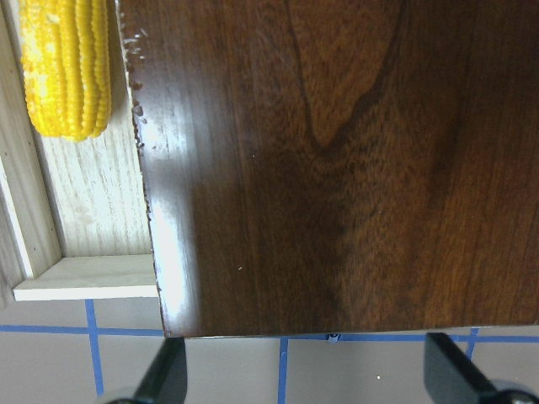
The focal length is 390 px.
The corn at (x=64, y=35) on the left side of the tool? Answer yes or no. Yes
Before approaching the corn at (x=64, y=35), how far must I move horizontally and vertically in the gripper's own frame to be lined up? It's 137 millimeters to the left and 149 millimeters up in the gripper's frame.
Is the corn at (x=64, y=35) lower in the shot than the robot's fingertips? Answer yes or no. No.
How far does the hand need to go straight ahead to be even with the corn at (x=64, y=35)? 88 millimeters in the pointing direction.
